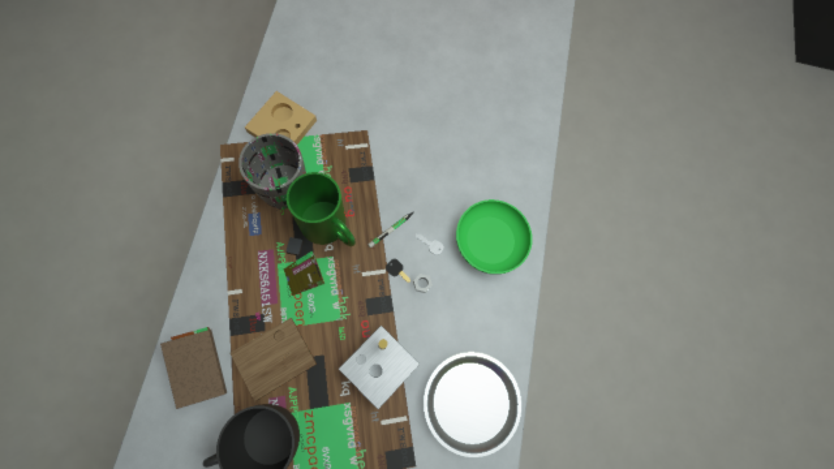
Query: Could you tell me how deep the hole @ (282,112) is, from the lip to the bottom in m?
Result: 0.012 m
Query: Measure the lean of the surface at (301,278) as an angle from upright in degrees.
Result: 51°
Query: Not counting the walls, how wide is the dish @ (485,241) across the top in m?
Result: 0.114 m
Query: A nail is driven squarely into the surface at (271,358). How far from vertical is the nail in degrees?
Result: 0°
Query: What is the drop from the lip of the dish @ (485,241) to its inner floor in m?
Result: 0.025 m
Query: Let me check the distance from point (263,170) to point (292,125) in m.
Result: 0.087 m
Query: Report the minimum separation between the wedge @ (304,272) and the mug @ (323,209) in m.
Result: 0.020 m
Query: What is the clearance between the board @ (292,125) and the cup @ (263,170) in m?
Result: 0.010 m
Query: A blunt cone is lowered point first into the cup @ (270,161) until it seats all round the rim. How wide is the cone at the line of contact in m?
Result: 0.079 m
